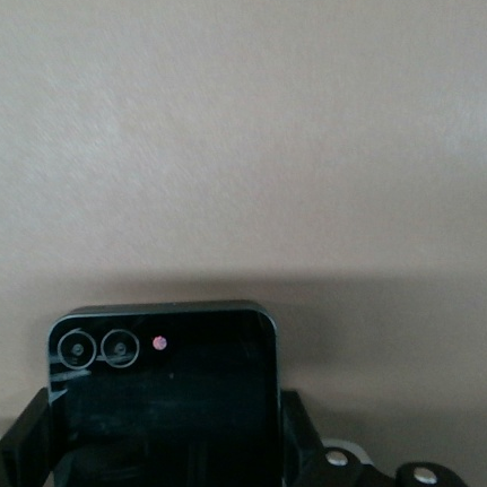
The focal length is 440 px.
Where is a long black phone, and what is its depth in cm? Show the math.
Pixel: (166, 405)
Edge pixels: (52, 411), (279, 403)
Size in pixels = √((279 − 52)² + (411 − 403)²) = 227 px
Physical size ≈ 6.8 cm
Distance = focal length × physical size ÷ size in pixels = 440 × 6.8 ÷ 227 = 13.2 cm
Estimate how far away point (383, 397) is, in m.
0.152
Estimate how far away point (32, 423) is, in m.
0.129
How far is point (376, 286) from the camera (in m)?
0.151
